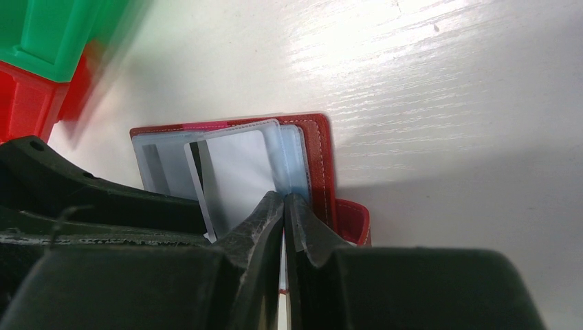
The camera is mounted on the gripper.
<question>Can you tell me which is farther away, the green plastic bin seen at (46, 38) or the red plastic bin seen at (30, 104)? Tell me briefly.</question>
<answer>The red plastic bin is the farther one.</answer>
